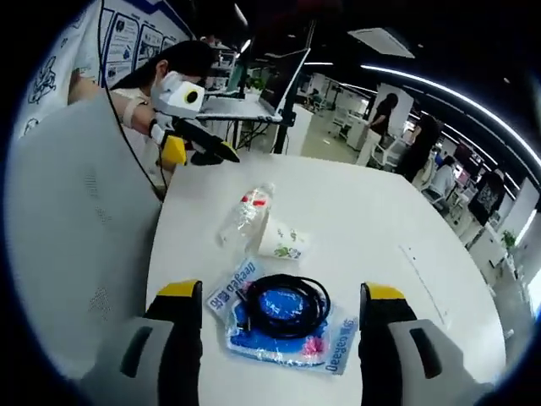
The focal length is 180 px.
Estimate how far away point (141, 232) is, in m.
0.25
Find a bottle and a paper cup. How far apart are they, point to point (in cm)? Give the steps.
Bottle: pixel (243, 223), depth ≈ 27.7 cm
Paper cup: pixel (282, 241), depth ≈ 26.4 cm
Gap in the image plane ≈ 6.7 cm
Depth gap = 27.7 - 26.4 = 1.3 cm
Straight-line distance = √(gap in the image plane² + depth gap²) = √(6.7² + 1.3²) = 6.8 cm
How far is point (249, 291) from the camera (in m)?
0.21
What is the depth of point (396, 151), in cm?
231.8
